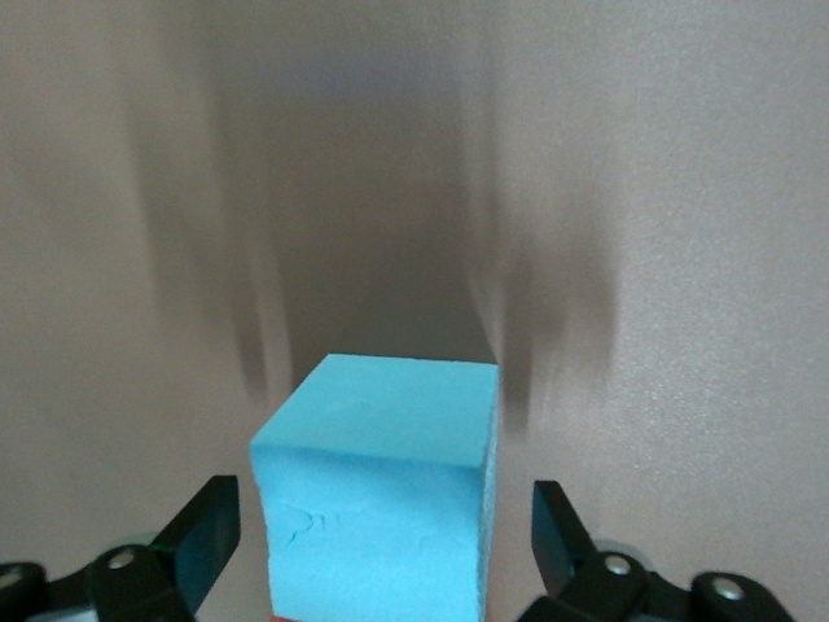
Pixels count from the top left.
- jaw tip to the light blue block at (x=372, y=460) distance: 56 millimeters.
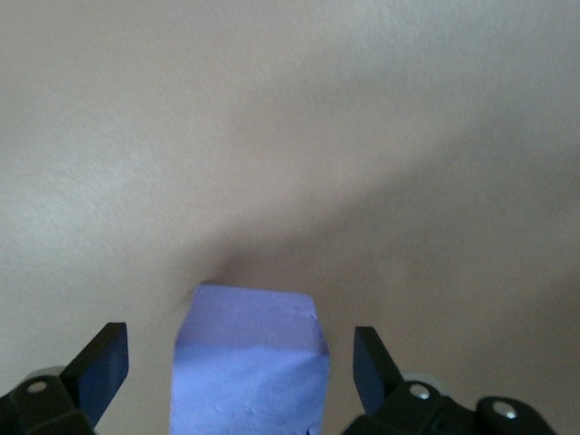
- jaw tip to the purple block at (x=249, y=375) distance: 20 millimeters.
